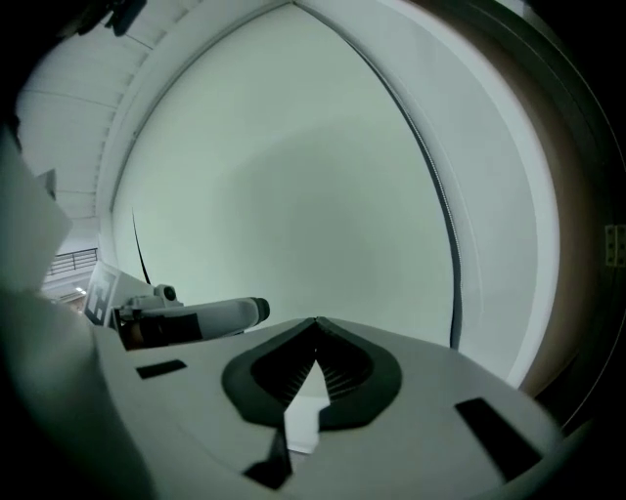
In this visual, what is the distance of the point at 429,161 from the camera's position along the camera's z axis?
0.318m

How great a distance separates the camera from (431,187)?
0.355m

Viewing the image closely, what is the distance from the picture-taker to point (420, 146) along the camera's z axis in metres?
0.325

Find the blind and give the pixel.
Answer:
[292, 176]

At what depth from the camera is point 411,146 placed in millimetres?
351

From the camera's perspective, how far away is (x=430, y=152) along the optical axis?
0.306m

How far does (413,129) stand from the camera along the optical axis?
31.4 centimetres

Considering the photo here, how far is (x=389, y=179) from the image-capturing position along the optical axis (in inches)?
14.67

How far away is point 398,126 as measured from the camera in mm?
350
